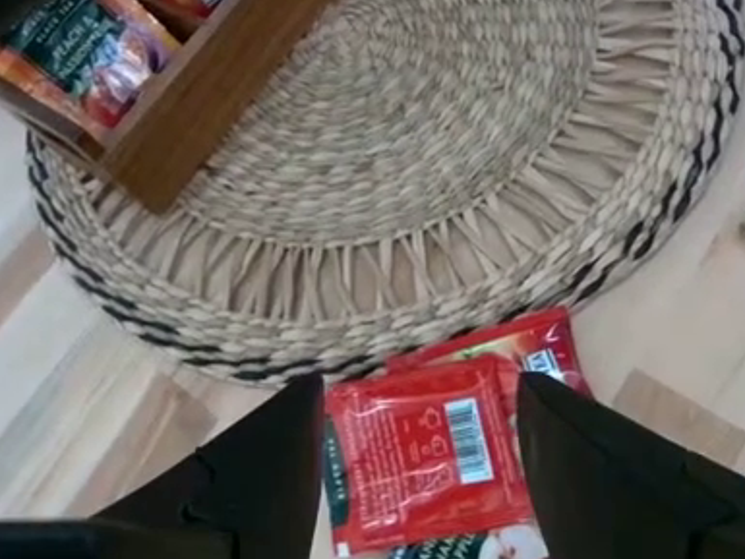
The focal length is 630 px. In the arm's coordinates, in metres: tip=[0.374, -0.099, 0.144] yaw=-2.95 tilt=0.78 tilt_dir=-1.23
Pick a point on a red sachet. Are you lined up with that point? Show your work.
Red sachet: at (413, 463)
Where the gripper would land if it went straight down: (450, 496)
Gap right in the image ~ -0.014 m
Gap up in the image ~ 0.012 m
Image right, in the arm's axes = (cos(yaw), sin(yaw)) = (cos(-2.95), sin(-2.95)) = (-0.982, -0.190)
Image up, in the arm's axes = (-sin(yaw), cos(yaw)) = (0.190, -0.982)
Move = gap right * image right + gap up * image up = -0.014 * (-0.982, -0.190) + 0.012 * (0.190, -0.982) = (0.016, -0.009) m
New position = tip + move = (0.374, -0.099) + (0.016, -0.009) = (0.390, -0.108) m
Length of the move = sqrt(0.016**2 + (-0.009)**2) = 0.018 m
Lined up (within 0.02 m)? 0.018 < 0.02, so yes
